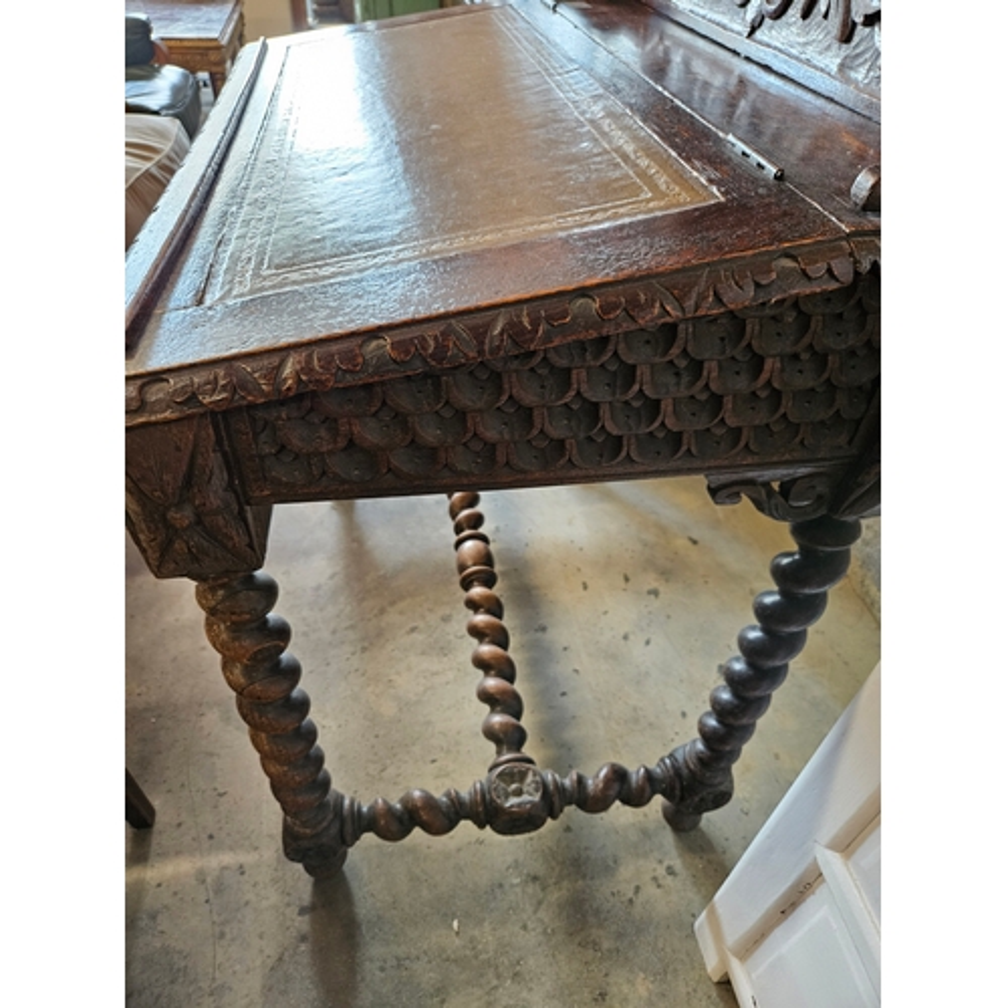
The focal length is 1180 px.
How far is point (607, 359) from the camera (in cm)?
93.1
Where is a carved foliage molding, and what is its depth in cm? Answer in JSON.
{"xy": [494, 335], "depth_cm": 87.5}
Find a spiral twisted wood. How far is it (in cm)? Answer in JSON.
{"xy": [507, 801], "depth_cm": 140.7}
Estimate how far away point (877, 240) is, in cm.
87.6
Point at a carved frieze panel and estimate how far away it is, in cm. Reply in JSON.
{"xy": [587, 410], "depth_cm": 98.3}
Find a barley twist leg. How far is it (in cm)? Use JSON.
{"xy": [277, 712], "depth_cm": 123.9}
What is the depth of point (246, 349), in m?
0.885
